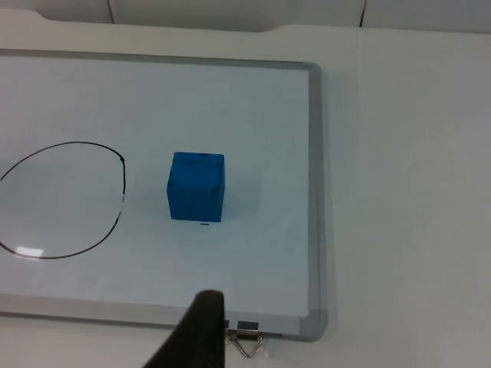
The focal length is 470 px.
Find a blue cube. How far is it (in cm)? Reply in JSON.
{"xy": [197, 186], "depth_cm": 43.0}
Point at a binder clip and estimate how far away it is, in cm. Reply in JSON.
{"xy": [245, 337], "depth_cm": 39.3}
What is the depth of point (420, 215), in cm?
47.4
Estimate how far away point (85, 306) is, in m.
0.413
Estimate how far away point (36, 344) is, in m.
0.396
